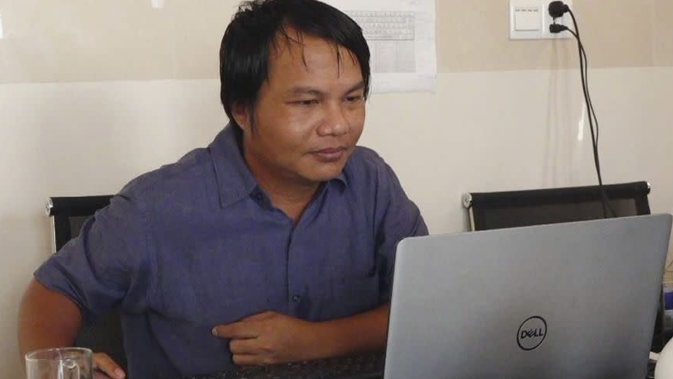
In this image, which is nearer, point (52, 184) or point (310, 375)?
point (310, 375)

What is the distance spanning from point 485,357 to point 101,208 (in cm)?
95

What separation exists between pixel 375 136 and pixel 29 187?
2.62 feet

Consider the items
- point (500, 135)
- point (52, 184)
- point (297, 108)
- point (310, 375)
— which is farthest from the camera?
point (500, 135)

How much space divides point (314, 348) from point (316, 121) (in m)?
0.37

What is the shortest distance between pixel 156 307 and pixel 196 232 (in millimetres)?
144

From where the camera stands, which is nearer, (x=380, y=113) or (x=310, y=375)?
(x=310, y=375)

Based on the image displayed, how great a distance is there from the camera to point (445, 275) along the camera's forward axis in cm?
106

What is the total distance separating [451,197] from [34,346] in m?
1.20

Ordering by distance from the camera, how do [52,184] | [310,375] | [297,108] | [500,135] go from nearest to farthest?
[310,375] → [297,108] → [52,184] → [500,135]

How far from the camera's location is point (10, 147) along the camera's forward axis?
1.99 metres

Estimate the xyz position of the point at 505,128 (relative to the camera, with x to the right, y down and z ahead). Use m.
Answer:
(0.43, -0.15, 2.52)

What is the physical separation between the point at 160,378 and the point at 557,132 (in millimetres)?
1299

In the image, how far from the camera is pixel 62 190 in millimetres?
2043

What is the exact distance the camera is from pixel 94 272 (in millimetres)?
1636

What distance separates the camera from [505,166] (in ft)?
8.30

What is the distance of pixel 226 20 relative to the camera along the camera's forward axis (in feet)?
7.12

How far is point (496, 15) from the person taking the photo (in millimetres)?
2475

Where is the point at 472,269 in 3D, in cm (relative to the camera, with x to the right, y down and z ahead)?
(14, 8, 106)

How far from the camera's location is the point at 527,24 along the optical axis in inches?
98.3

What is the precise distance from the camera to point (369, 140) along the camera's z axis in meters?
2.36

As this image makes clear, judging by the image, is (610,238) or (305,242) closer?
(610,238)

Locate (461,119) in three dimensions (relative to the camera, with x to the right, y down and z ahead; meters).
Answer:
(0.31, -0.17, 2.46)
